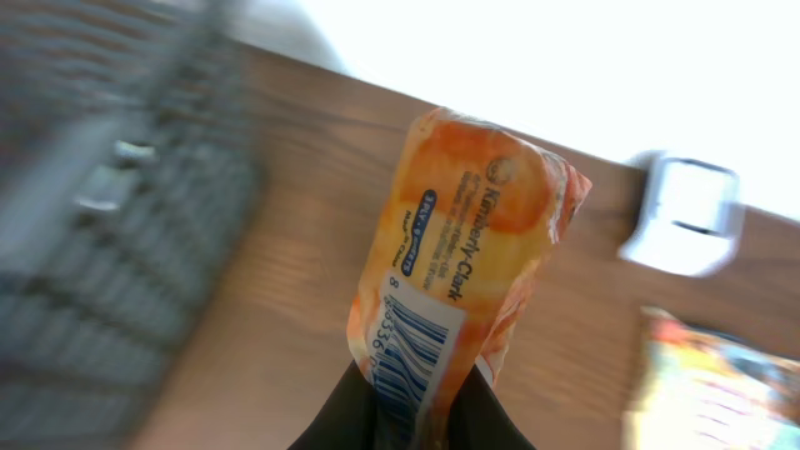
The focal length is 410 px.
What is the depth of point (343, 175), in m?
0.508
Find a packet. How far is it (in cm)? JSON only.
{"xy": [488, 194], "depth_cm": 6.3}
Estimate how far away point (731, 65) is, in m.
0.415
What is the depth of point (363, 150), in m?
0.529
